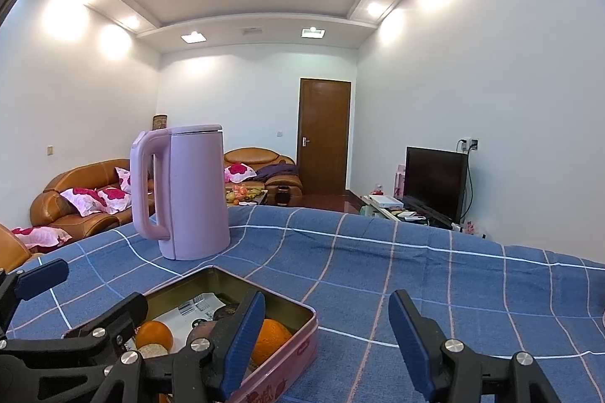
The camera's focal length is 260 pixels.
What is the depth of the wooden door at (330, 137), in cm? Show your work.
Actual size ≈ 86.1 cm
Edge pixels: (298, 136), (348, 138)
Size in the image = √((348 - 298)² + (138 - 136)²) = 50 px
Depth = focal length × actual size / size in the image = 260 × 86.1 / 50 = 447.7 cm
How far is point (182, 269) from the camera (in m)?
0.34
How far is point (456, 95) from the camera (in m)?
1.52
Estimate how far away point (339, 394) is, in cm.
17.3
